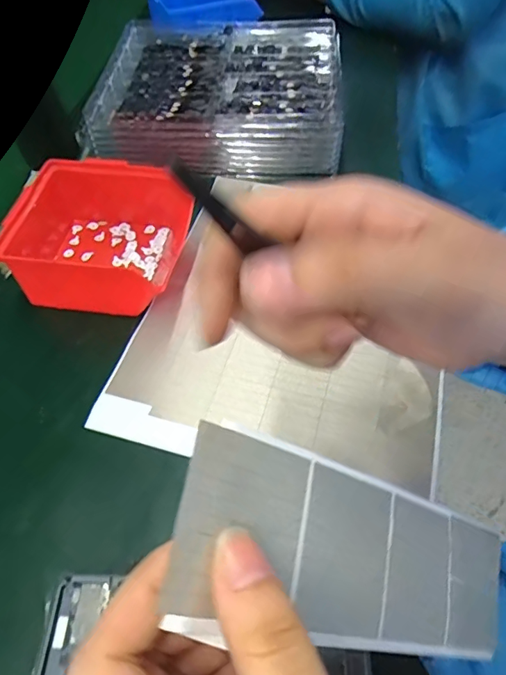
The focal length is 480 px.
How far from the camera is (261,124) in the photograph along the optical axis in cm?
46.6

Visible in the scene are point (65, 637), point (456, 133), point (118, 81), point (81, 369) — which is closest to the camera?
point (65, 637)

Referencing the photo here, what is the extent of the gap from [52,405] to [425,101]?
70.7 centimetres

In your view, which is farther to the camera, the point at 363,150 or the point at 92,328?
the point at 363,150

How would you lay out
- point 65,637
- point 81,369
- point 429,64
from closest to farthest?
1. point 65,637
2. point 81,369
3. point 429,64

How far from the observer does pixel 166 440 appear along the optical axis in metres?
0.340

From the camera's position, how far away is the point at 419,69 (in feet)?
2.298

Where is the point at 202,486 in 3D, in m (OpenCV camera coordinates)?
(-0.014, 0.042, 0.136)

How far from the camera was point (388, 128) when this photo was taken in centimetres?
55.3

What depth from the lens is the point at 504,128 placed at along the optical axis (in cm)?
78.0

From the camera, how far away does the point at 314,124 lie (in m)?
0.461

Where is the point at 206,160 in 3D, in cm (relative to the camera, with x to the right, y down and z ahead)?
(-4.7, -18.1, 49.3)

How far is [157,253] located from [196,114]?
0.143 meters

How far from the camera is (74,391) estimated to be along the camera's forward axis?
0.369 meters

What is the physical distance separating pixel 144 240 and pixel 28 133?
7.50 inches

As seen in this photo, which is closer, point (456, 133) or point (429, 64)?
point (429, 64)

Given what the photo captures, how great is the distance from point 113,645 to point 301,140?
0.450 meters

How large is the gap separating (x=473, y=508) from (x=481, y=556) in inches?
35.36

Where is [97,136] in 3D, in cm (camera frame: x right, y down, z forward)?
(-15.9, -20.5, 49.3)

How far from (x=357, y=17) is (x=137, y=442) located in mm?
663

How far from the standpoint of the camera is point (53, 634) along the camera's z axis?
0.256 m

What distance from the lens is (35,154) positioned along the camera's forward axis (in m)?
0.518

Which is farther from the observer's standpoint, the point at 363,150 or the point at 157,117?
the point at 363,150
